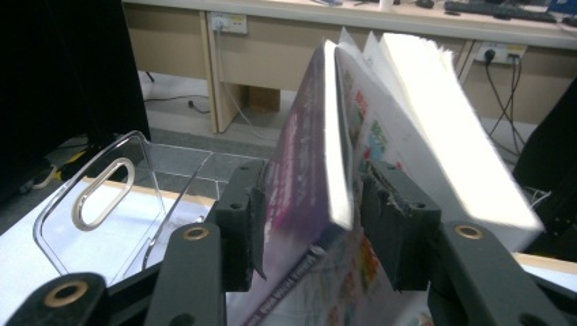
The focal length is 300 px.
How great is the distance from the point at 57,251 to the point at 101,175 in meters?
0.069

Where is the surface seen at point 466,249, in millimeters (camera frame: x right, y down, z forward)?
(37, 18, 61)

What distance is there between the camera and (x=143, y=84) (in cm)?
218.8

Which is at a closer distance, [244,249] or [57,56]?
[244,249]

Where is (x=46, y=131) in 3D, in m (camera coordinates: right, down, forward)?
(-1.059, -0.143, 1.286)

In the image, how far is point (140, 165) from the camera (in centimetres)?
31.8

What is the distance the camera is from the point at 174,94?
2.116 meters

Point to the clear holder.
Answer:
[109, 197]

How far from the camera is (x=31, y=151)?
49.12 inches

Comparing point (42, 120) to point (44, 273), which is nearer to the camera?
point (44, 273)

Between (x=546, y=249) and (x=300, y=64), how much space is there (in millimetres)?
1267

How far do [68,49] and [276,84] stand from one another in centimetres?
88.5

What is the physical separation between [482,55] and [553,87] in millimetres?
350

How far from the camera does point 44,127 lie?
1271 millimetres

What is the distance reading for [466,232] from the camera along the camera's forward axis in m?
0.067

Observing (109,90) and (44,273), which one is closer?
(44,273)

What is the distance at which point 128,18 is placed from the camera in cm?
146.1

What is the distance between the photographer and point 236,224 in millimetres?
73

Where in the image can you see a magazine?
[319,170]
